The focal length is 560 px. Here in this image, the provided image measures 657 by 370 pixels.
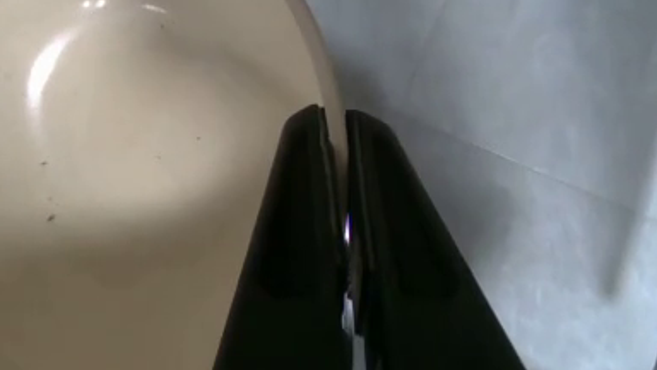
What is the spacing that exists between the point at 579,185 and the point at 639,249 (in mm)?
99

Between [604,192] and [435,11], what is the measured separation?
0.918 ft

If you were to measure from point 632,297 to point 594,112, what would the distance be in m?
0.22

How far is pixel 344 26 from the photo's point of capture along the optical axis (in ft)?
2.10

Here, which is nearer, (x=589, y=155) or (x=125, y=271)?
(x=125, y=271)

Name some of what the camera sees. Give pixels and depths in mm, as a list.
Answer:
- grey floor [572, 144]: 647 mm

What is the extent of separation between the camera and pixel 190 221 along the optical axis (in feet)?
0.59

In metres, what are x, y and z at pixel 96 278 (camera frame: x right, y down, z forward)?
(-0.072, 0.029, 0.174)

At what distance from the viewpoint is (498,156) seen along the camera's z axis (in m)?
0.66

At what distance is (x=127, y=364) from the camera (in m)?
0.16

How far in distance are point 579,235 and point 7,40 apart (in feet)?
2.10

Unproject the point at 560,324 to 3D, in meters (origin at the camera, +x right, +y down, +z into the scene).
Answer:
(0.271, 0.162, 0.692)

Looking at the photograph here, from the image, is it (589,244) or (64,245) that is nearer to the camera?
(64,245)

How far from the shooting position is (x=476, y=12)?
0.63m

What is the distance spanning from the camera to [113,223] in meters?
0.18

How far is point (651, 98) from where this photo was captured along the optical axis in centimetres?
63.1

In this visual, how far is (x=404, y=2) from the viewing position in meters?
0.63
